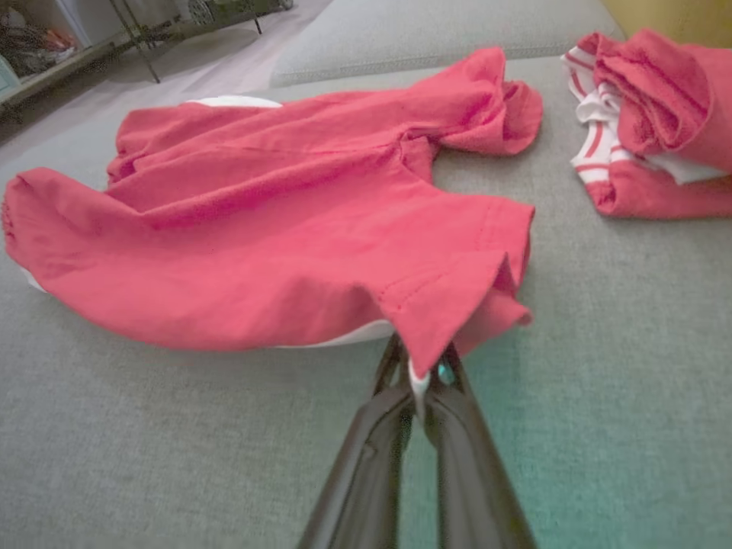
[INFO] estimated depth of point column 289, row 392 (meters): 0.163
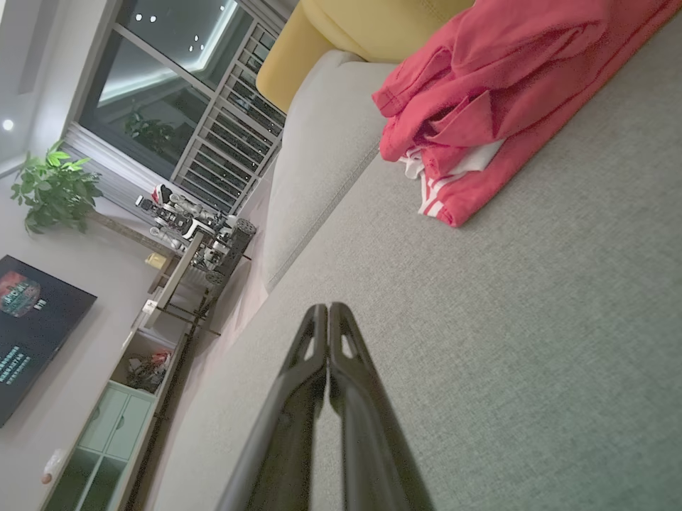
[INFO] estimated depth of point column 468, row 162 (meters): 0.232
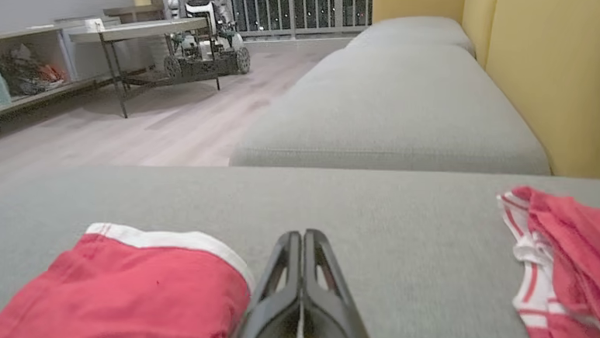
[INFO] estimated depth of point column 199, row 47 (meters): 3.120
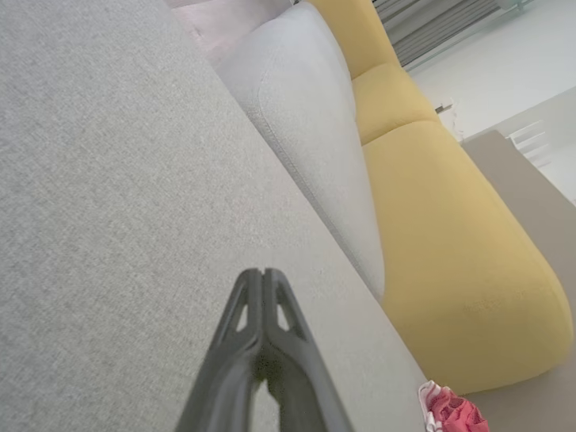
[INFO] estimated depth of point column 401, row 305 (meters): 0.903
